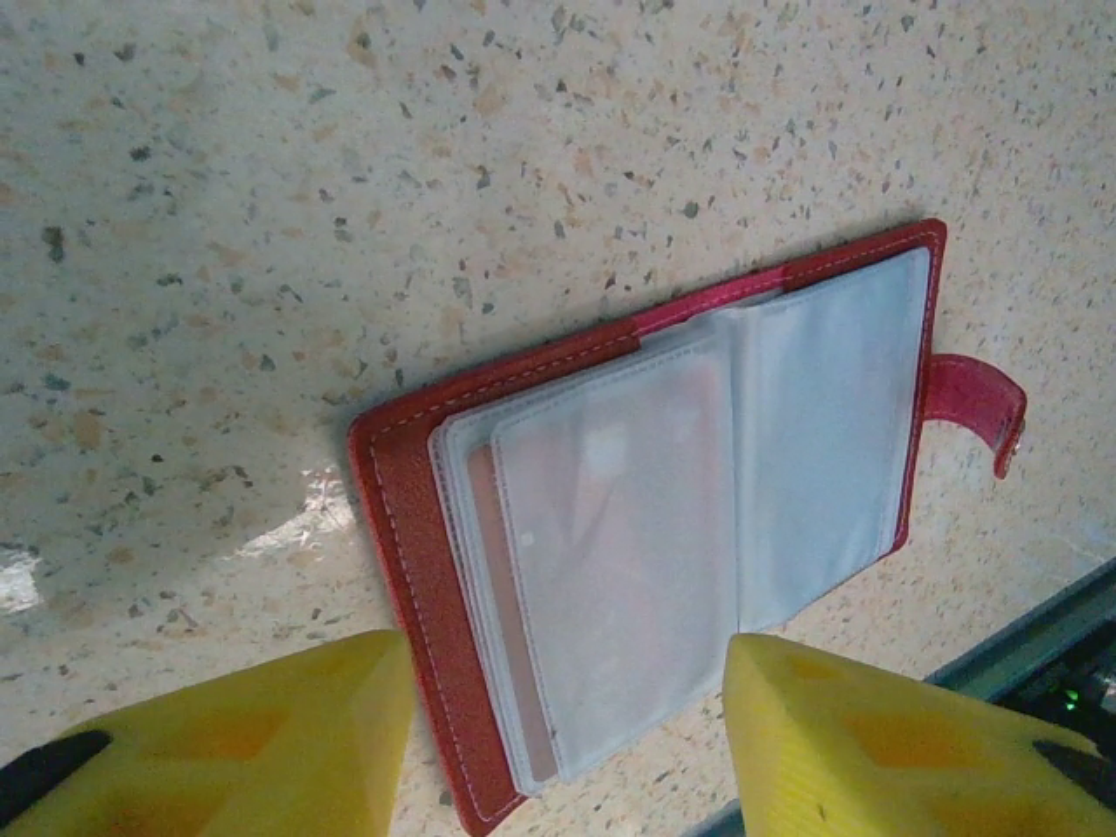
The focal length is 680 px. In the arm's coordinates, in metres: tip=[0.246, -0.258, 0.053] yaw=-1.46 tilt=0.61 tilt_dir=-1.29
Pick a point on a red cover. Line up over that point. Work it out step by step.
Red cover: at (963, 391)
Spot straight below the gripper: (457, 553)
Gap right in the image: about 0.148 m
Gap up in the image: about 0.004 m
Image right, in the arm's axes = (cos(yaw), sin(yaw)) = (cos(-1.46), sin(-1.46)) = (0.111, -0.994)
Image up, in the arm's axes = (-sin(yaw), cos(yaw)) = (0.994, 0.111)
Move = gap right * image right + gap up * image up = 0.148 * (0.111, -0.994) + 0.004 * (0.994, 0.111) = (0.020, -0.147) m
Target = tip + move = (0.246, -0.258) + (0.020, -0.147) = (0.266, -0.405) m
Length of the move = sqrt(0.020^2 + (-0.147)^2) = 0.148 m
Lined up to begin with (within 0.02 m)? 0.148 >= 0.02, so no
